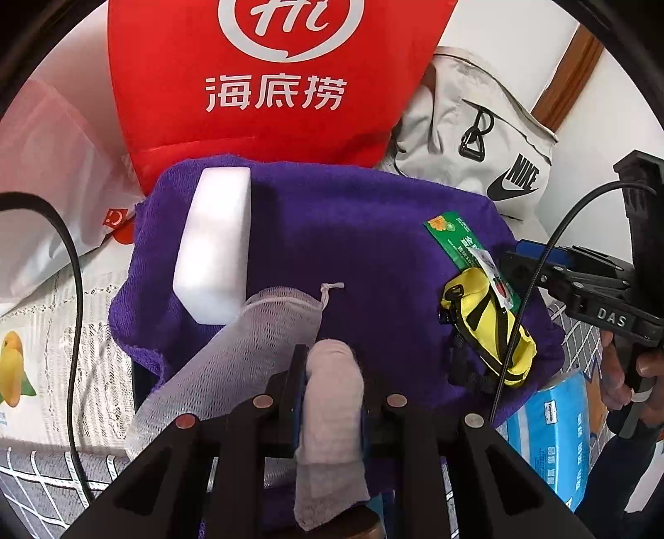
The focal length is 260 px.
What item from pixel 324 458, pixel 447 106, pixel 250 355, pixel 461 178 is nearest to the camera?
pixel 324 458

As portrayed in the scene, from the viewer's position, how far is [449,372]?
15.3 cm

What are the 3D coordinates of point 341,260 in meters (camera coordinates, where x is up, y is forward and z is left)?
(0.021, 0.186, -0.010)

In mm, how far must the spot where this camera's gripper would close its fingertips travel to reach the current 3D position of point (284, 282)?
59

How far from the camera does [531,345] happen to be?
0.157 m

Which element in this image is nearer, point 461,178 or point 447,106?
point 447,106

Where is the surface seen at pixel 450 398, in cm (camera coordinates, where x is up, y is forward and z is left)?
(-7.9, 15.6, -8.9)

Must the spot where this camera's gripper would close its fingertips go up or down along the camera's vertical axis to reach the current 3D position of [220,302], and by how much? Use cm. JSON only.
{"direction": "up", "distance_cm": 2.8}

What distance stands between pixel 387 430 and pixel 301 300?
7.6 centimetres

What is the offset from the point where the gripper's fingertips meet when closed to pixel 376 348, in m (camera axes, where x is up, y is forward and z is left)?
(-0.005, 0.030, -0.032)

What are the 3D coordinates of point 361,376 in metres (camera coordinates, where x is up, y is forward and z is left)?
(-0.034, 0.093, -0.013)

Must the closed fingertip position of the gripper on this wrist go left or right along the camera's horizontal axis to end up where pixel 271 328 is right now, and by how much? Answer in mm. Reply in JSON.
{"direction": "left", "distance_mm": 26}

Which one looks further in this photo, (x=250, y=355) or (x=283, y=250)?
(x=283, y=250)

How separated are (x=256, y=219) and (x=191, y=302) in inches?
3.69

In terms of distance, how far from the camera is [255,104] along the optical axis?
0.447ft

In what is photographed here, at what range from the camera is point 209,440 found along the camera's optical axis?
6.4 centimetres

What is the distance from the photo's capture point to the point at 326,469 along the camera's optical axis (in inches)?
2.63

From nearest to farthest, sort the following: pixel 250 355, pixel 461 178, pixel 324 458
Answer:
pixel 324 458, pixel 250 355, pixel 461 178

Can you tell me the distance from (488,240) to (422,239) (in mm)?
91

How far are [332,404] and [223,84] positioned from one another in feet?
0.609

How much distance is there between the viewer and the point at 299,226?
19.1 cm

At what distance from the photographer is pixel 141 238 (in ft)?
0.392

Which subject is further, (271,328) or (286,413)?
(271,328)

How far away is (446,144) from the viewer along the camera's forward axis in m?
0.213

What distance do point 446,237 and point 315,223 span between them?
0.131 meters

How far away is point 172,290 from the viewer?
0.130 m

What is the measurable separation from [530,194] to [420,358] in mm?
324
